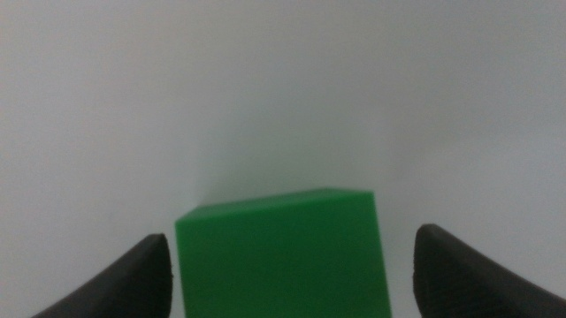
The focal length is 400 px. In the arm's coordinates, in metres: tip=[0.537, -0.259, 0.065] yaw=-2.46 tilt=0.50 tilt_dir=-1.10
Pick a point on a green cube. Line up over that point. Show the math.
Green cube: pixel (283, 259)
Going straight down, the gripper lands at: (299, 257)
Gap right in the picture: about -0.006 m
Gap up in the picture: about 0.001 m
Picture right, in the arm's axes = (cos(yaw), sin(yaw)) = (cos(-2.46), sin(-2.46)) = (-0.777, -0.630)
Picture up, in the arm's axes = (-sin(yaw), cos(yaw)) = (0.630, -0.777)
Move = gap right * picture right + gap up * picture up = -0.006 * (-0.777, -0.630) + 0.001 * (0.630, -0.777) = (0.005, 0.003) m
New position = tip + move = (0.537, -0.259) + (0.005, 0.003) = (0.542, -0.256) m
Length of the move = sqrt(0.005^2 + 0.003^2) = 0.006 m
Lined up to begin with (within 0.02 m)? 0.006 < 0.02, so yes
